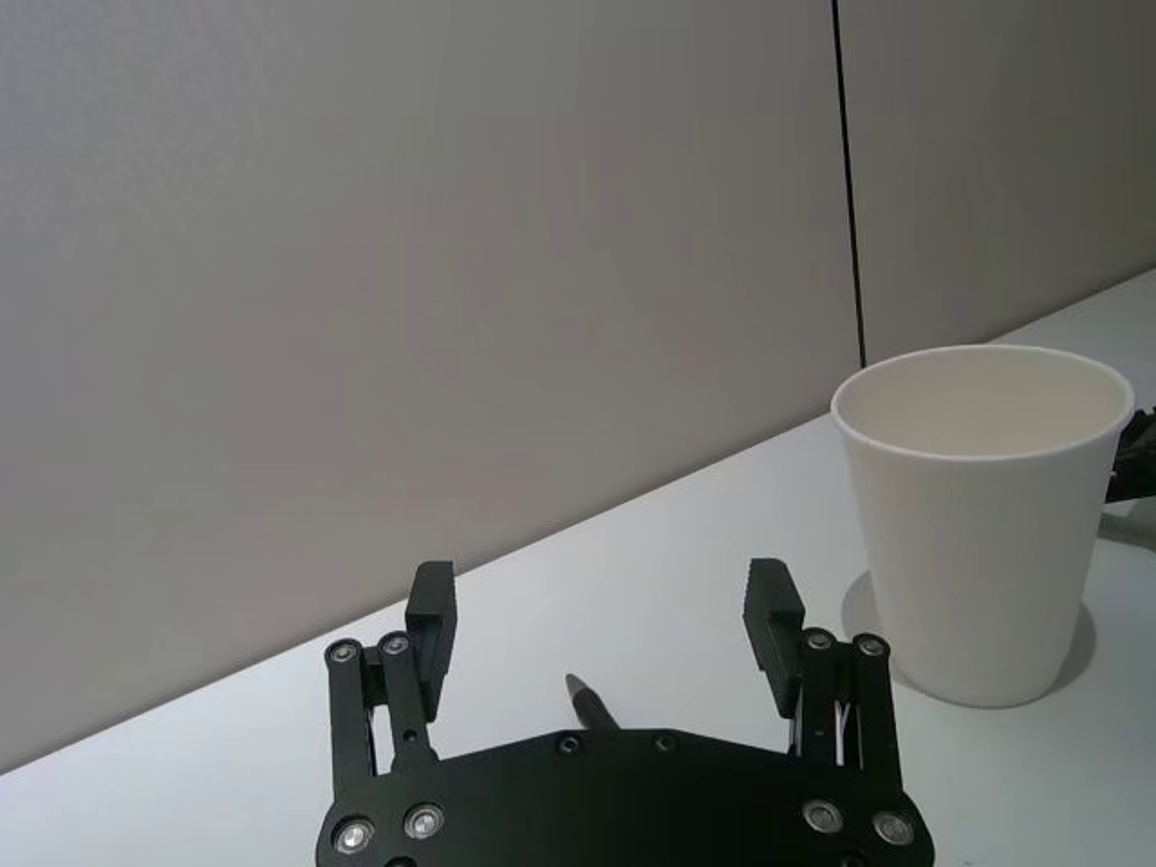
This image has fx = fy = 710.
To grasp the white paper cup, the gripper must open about 8.0 centimetres.
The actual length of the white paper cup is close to 12.7 centimetres.
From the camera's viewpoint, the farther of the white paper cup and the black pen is the black pen.
